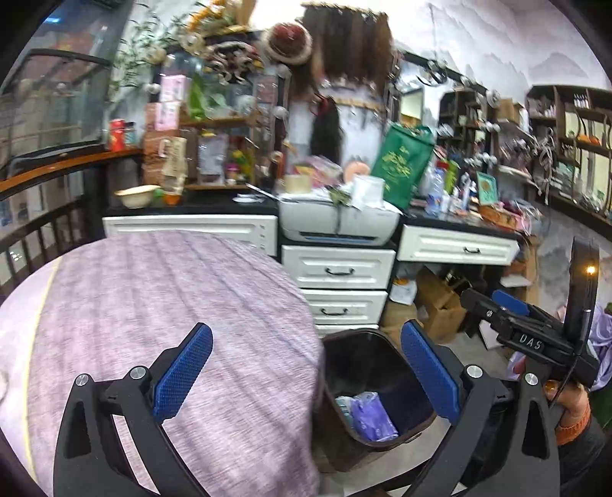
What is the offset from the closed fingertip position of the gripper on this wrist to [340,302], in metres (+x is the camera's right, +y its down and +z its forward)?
(0.134, 0.152, 0.797)

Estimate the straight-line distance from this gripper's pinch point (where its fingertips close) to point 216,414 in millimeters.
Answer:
160

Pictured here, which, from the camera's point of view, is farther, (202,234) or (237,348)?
(202,234)

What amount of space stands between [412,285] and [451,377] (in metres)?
1.179

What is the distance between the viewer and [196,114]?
2.499ft

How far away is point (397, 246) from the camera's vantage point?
2.851 ft

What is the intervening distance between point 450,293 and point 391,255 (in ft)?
1.564

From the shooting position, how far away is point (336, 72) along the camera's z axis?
0.853 meters

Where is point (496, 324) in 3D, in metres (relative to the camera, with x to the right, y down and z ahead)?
(0.147, 0.053, 0.132)

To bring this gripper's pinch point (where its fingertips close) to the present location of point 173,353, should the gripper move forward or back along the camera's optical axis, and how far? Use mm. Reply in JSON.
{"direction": "back", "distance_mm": 51}

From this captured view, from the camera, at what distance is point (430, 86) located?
0.919 metres

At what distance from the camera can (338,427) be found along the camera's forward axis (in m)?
0.336

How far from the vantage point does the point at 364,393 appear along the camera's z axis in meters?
0.546

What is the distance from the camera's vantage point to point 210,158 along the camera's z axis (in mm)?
878

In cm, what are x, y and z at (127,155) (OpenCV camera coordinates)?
(-89.4, -50.7, 83.6)

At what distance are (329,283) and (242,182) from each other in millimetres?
556

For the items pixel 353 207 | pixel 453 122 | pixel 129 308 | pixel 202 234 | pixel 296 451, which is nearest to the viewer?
pixel 296 451

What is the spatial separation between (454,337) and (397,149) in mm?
1177

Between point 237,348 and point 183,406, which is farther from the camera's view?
point 237,348

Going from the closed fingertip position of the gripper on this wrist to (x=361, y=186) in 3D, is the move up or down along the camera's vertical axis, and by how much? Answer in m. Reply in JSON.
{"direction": "up", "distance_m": 0.258}

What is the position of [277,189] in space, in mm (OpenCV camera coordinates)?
(-105, -236, 801)

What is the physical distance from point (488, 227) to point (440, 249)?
31.1 cm

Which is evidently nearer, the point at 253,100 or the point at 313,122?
the point at 253,100

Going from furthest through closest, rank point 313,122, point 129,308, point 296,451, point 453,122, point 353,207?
point 453,122
point 313,122
point 353,207
point 129,308
point 296,451

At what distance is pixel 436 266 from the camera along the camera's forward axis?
1.368 meters

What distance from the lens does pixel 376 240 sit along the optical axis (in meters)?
0.825

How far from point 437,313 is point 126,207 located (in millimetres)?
1521
